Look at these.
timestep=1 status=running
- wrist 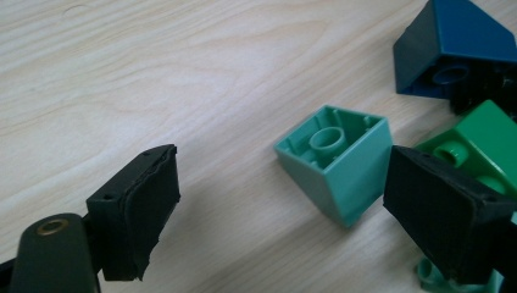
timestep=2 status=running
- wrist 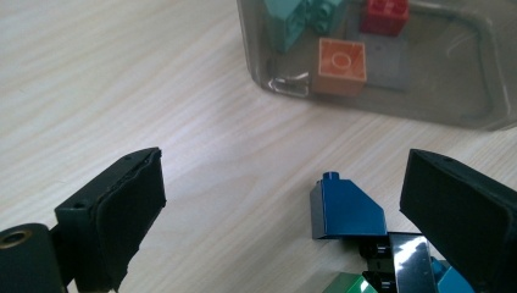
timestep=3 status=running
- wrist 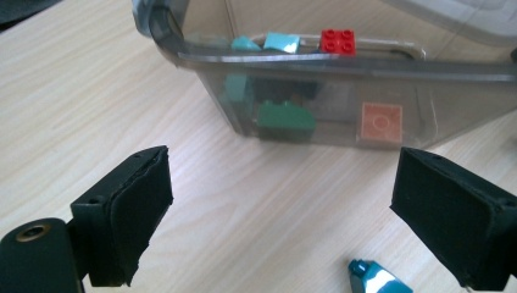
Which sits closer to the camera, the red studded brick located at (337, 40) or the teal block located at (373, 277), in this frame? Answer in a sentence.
Of the red studded brick located at (337, 40) and the teal block located at (373, 277), the lower depth value goes to the teal block.
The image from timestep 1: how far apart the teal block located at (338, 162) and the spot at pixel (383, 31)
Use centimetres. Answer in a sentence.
The Euclidean distance from the teal block located at (338, 162) to the spot at pixel (383, 31) measures 10.4 cm.
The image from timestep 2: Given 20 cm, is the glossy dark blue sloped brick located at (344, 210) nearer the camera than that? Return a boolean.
True
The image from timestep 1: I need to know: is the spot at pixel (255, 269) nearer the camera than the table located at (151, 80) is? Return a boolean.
True
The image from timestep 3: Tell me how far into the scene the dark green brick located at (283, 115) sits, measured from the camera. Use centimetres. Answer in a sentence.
The camera sees the dark green brick located at (283, 115) at a depth of 19.5 cm.
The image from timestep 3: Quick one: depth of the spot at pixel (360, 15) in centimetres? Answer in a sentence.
Looking through the camera, the spot at pixel (360, 15) is about 30.4 cm away.
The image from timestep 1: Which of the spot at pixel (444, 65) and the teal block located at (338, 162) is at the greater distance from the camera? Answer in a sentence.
Of the pair the spot at pixel (444, 65) and the teal block located at (338, 162), the one farther out is the spot at pixel (444, 65).
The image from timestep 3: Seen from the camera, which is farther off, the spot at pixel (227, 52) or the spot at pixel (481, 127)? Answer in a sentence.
Depth comparison of the spot at pixel (227, 52) and the spot at pixel (481, 127): the farther is the spot at pixel (481, 127).
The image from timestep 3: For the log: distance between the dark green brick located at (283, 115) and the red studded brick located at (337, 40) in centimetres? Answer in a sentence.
The real-world distance between the dark green brick located at (283, 115) and the red studded brick located at (337, 40) is approximately 12.1 cm.
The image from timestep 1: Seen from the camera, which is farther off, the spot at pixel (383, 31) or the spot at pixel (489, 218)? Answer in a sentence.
Between the spot at pixel (383, 31) and the spot at pixel (489, 218), the greater distance from the camera belongs to the spot at pixel (383, 31).
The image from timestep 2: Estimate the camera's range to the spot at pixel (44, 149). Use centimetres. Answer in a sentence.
From where the picture was taken, the spot at pixel (44, 149) is about 18.2 cm away.
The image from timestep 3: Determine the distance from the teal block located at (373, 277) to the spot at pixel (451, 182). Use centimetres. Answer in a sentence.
The distance of the teal block located at (373, 277) from the spot at pixel (451, 182) is about 13.0 cm.
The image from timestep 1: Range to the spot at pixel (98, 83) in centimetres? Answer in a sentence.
The spot at pixel (98, 83) appears at a camera distance of 12.6 cm.
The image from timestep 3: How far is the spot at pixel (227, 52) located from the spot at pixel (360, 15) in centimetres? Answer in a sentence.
The estimated distance from the spot at pixel (360, 15) to the spot at pixel (227, 52) is 24.4 cm.
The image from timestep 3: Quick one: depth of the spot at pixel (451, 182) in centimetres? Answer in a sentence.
The spot at pixel (451, 182) appears at a camera distance of 7.1 cm.
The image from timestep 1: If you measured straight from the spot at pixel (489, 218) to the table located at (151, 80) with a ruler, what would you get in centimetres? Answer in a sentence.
The vector from the spot at pixel (489, 218) to the table located at (151, 80) has a length of 13.4 cm.
